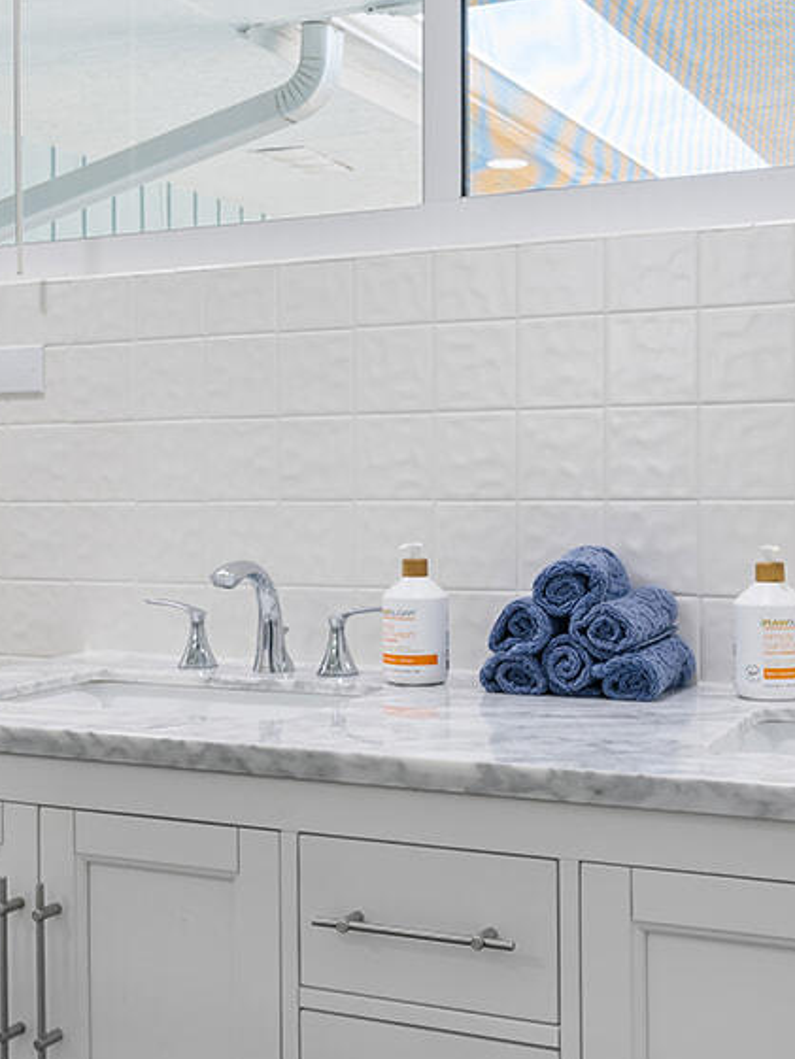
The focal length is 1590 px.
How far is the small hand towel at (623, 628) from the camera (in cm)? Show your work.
Endpoints: (579, 638), (676, 598)
Real size: about 11.8 cm
Apparent size = sqrt((676 - 579)^2 + (638 - 598)^2) = 105 px
Depth = focal length * real size / apparent size = 1590 * 11.8 / 105 = 178.7 cm
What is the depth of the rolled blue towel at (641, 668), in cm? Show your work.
Endpoints: (600, 691), (694, 657)
Real size: about 11.3 cm
Apparent size = sqrt((694 - 600)^2 + (691 - 657)^2) = 100 px
Depth = focal length * real size / apparent size = 1590 * 11.3 / 100 = 179.7 cm
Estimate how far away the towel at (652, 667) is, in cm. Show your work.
Endpoints: (600, 689), (694, 655)
Real size: about 11.3 cm
Apparent size = sqrt((694 - 600)^2 + (689 - 655)^2) = 100 px
Depth = focal length * real size / apparent size = 1590 * 11.3 / 100 = 179.7 cm
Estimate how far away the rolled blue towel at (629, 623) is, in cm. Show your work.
Endpoints: (575, 636), (674, 596)
Real size: about 12.0 cm
Apparent size = sqrt((674 - 575)^2 + (636 - 596)^2) = 107 px
Depth = focal length * real size / apparent size = 1590 * 12.0 / 107 = 178.3 cm
